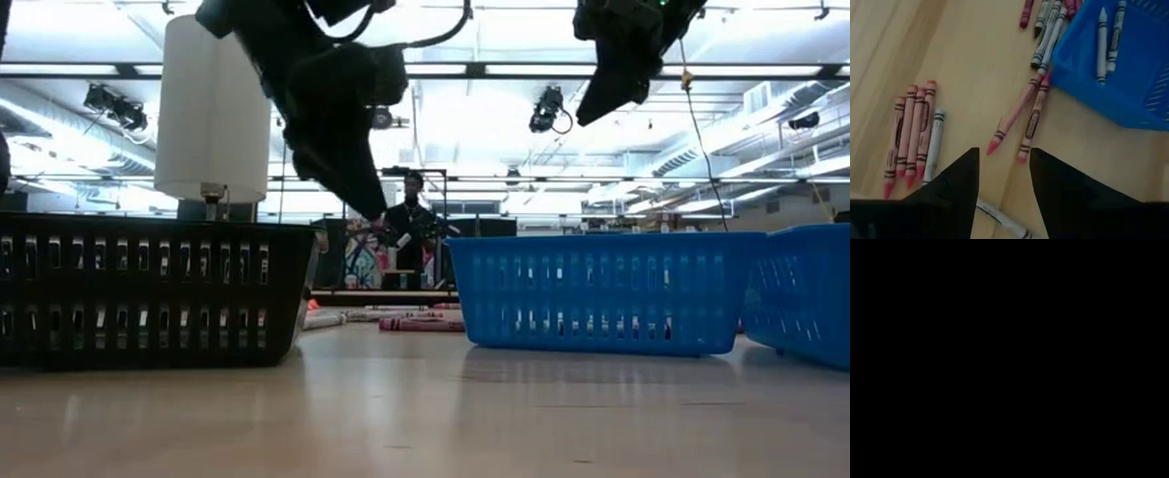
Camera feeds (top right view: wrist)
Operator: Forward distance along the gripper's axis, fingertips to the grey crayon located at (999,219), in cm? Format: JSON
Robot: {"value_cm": 5.0}
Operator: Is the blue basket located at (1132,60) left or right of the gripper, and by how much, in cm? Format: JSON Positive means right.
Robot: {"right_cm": 13.8}
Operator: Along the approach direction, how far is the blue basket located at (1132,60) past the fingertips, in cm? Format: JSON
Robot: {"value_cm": 13.0}
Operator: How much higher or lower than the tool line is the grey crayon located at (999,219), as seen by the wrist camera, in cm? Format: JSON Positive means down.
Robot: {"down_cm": 8.8}
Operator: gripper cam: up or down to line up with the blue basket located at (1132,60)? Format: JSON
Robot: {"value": "up"}
